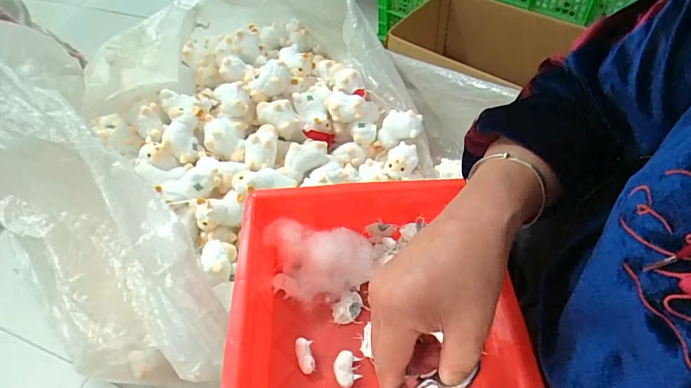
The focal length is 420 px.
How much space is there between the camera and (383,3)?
1348 mm

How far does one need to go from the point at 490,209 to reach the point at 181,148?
779mm

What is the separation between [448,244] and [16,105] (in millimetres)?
549

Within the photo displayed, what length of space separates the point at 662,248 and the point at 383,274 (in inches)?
6.22

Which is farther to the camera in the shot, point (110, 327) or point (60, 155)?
point (110, 327)

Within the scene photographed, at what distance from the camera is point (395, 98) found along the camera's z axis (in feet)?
3.310

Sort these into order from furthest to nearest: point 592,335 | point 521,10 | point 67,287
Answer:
point 521,10, point 67,287, point 592,335

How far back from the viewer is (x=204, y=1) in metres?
0.948

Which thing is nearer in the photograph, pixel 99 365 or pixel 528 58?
pixel 99 365

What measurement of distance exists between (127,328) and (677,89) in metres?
0.684

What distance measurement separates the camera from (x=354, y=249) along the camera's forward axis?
431mm

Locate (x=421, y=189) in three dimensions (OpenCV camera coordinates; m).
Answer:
(0.079, -0.005, 0.440)

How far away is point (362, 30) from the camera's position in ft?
3.376

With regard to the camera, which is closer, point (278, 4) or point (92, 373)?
point (92, 373)

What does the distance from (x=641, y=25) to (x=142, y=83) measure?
0.956m

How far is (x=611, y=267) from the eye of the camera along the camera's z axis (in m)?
0.272

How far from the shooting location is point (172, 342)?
529 millimetres

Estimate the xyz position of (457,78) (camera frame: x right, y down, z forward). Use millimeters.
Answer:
(244, -252, 926)

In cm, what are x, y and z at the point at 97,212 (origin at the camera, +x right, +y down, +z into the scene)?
(-36.2, 2.7, 61.8)

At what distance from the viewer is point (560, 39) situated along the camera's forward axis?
1.116 m

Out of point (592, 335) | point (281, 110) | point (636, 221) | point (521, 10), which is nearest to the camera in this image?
point (636, 221)

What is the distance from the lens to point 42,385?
0.853 meters

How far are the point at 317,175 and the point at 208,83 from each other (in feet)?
1.376
